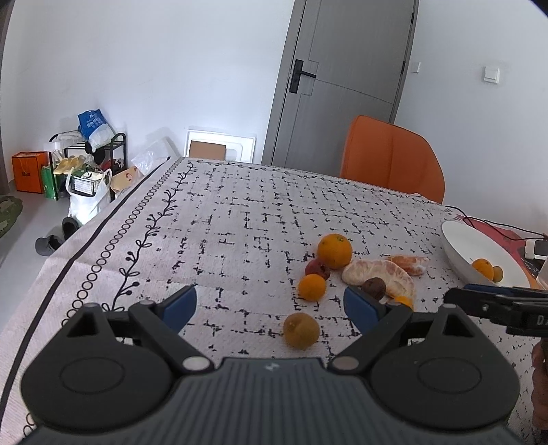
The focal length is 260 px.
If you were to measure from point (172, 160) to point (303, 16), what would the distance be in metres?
1.450

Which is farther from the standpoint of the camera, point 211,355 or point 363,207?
point 363,207

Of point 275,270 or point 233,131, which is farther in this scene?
point 233,131

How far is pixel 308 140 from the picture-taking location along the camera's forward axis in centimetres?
163.4

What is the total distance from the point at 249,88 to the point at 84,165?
3.895 feet

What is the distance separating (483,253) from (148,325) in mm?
511

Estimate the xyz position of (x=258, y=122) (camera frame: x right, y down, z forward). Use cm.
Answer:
(-9.4, -69.2, 155.9)

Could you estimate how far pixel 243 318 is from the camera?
0.621ft

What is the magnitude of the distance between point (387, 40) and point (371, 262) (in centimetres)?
180.0

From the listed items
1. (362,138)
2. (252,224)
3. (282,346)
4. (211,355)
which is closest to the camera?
(211,355)

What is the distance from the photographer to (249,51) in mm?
1304

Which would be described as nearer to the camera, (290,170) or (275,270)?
(275,270)

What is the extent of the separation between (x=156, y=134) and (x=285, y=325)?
1722 mm

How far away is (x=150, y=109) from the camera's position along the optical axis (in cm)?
143.0

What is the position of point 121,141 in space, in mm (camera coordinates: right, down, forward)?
(-1043, -602, 1461)

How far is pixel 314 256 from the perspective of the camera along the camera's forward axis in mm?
276

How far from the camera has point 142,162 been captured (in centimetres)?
138.9

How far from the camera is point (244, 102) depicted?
1483 millimetres

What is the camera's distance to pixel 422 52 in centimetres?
116.0

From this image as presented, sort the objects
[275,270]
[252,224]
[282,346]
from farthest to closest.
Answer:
[252,224] → [275,270] → [282,346]

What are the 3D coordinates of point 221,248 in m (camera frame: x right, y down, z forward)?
(-0.051, 0.020, 0.252)

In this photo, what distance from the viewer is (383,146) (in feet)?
2.531

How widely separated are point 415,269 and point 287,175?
0.300 m
